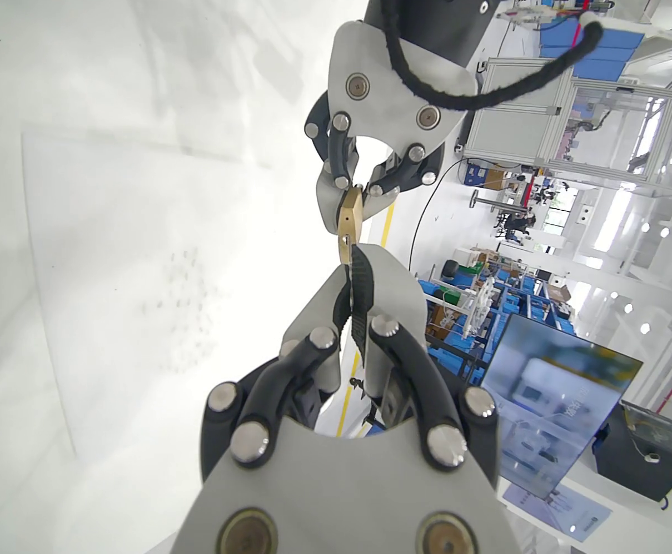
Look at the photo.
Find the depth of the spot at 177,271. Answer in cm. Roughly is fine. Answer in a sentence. The spot at 177,271 has a depth from the camera of 26 centimeters.
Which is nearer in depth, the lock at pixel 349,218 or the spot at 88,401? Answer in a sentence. Of the two, the lock at pixel 349,218 and the spot at 88,401, the one nearest the camera is the lock at pixel 349,218.
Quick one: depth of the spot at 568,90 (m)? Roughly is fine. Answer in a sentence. Measured from the camera, the spot at 568,90 is 2.22 meters away.
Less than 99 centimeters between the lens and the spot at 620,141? no
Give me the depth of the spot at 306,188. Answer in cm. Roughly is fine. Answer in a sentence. Seen from the camera, the spot at 306,188 lies at a depth of 35 centimeters.
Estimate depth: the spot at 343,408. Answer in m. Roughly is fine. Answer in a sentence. Looking through the camera, the spot at 343,408 is about 2.82 meters away.
